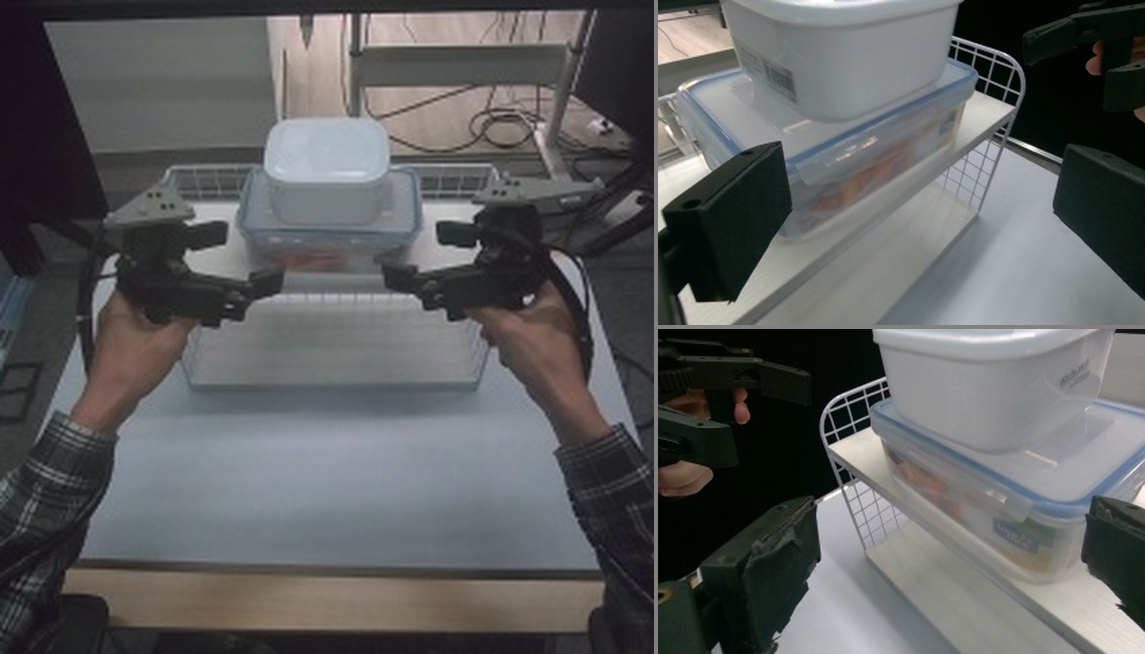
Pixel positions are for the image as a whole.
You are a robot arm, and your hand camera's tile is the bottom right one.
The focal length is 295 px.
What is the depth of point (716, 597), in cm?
6.0
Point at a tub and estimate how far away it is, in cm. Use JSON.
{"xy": [984, 375], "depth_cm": 13.2}
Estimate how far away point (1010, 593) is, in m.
0.19
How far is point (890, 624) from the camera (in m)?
0.38
